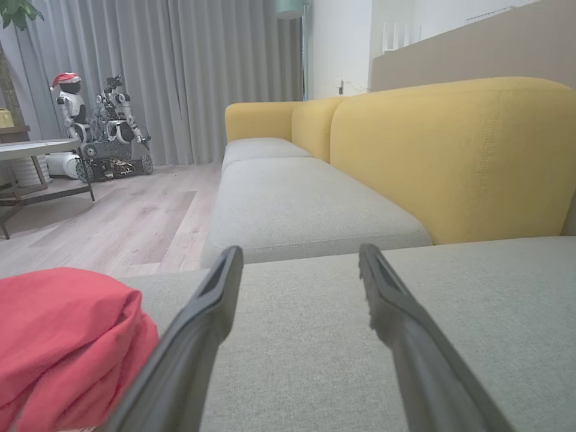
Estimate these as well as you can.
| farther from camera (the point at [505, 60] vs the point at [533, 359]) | The point at [505, 60]. |
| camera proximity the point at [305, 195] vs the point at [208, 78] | The point at [305, 195]. |
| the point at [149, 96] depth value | 3348 millimetres. |
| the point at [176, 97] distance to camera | 3401 millimetres. |
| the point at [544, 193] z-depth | 635 millimetres. |
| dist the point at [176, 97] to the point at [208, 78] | 417 millimetres. |
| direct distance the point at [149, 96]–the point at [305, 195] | 3209 millimetres. |
